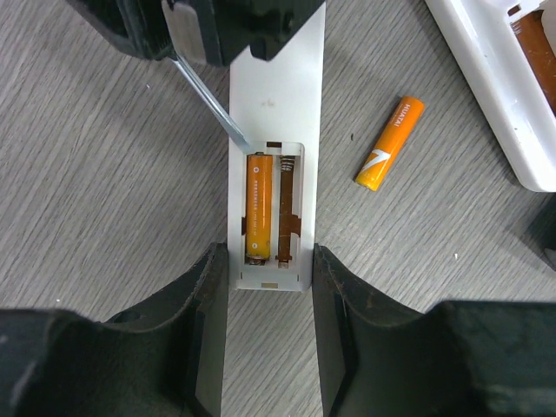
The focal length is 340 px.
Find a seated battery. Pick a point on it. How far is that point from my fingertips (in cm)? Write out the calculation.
Where the fingertips would meet: pixel (271, 252), depth ≈ 14.9 cm
Seated battery: pixel (256, 206), depth ≈ 13.8 cm
Ahead = object depth − fingertip depth = 13.8 − 14.9 = -1.1 cm
Right of the fingertips ≈ -0.6 cm
Down from the fingertips ≈ -2.0 cm
Distance = √(ahead² + right² + down²) = √((-1.1)² + (-0.6)² + (-2.0)²) = 2.4 cm
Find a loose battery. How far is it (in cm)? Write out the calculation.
Location: (389, 142)
Edges: (364, 186), (416, 98)
Apparent size = √((416 − 364)² + (186 − 98)²) = 102 px
Actual size ≈ 4.3 cm
Distance from the camera = focal length × actual size / apparent size = 340 × 4.3 / 102 = 14.3 cm
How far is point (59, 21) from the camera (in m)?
0.14
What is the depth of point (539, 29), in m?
0.14
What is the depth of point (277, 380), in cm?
16.9
